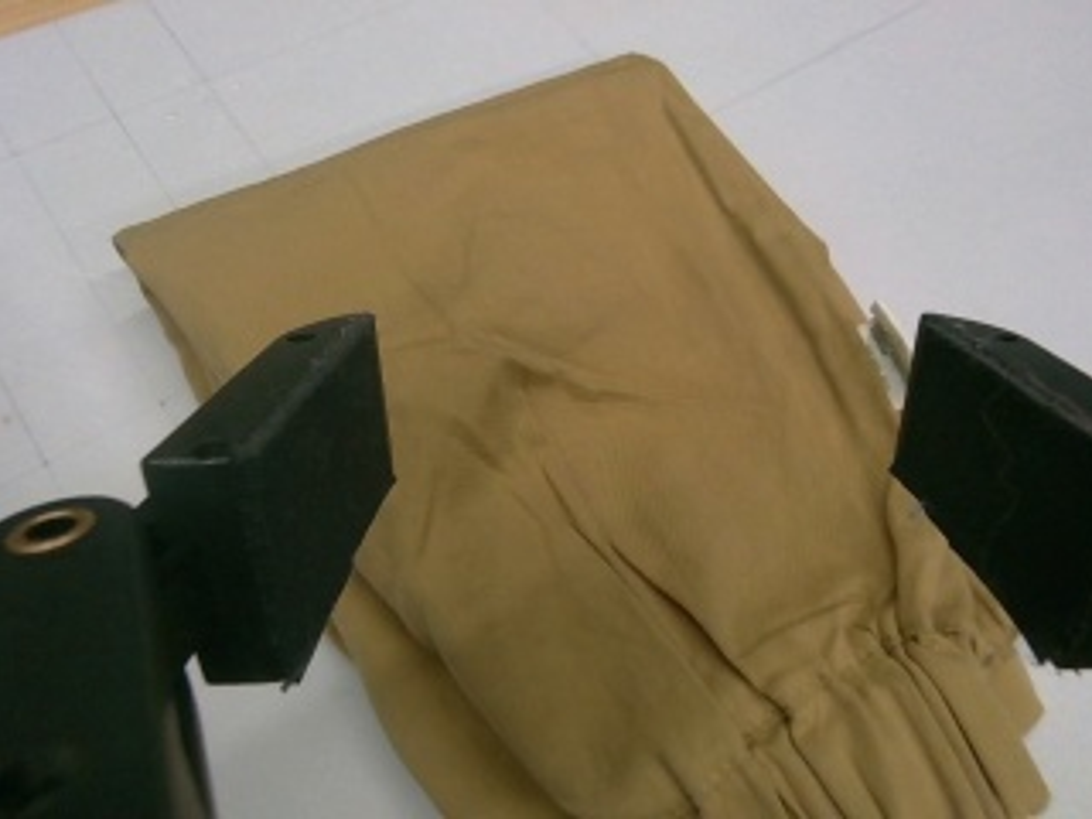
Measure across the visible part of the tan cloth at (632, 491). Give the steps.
Physical size: about 14.2 cm
Edges: (351, 648), (867, 362)
Size in pixels = sqrt((867 - 351)^2 + (648 - 362)^2) = 590 px
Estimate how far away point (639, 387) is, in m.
0.190
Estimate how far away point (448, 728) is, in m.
0.155
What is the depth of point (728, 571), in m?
0.165
